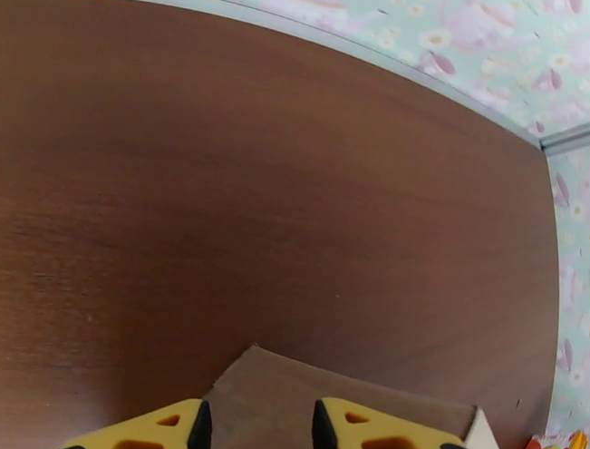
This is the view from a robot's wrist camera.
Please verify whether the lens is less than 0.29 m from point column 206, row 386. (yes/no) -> Yes.
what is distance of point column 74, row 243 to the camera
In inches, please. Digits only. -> 7.4
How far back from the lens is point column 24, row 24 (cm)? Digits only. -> 17.8
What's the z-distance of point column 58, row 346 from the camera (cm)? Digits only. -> 17.5
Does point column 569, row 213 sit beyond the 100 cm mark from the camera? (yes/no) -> No.
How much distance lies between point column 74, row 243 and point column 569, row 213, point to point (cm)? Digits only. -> 78.5
